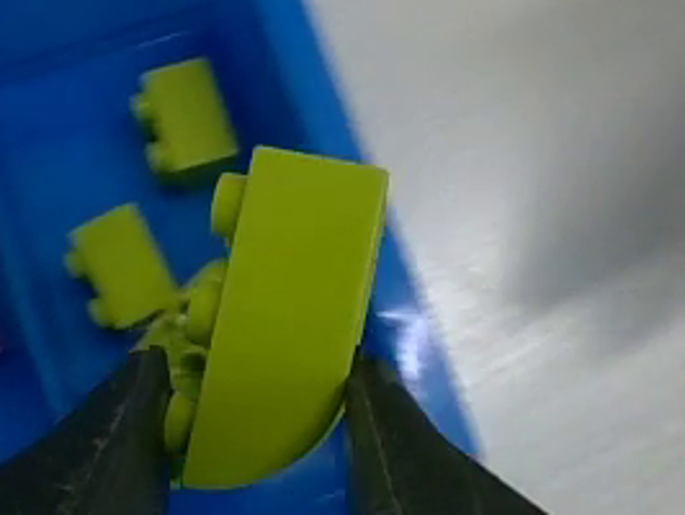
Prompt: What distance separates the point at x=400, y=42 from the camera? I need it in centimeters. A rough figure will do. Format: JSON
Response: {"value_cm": 34}

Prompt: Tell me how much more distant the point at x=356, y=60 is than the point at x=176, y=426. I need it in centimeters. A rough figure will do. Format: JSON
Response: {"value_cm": 21}

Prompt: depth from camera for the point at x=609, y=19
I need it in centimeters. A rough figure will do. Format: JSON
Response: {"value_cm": 35}

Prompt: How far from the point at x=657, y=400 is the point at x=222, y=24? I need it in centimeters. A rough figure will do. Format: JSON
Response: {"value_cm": 18}

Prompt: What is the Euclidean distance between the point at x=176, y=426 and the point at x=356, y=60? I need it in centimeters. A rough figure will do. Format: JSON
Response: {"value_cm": 23}

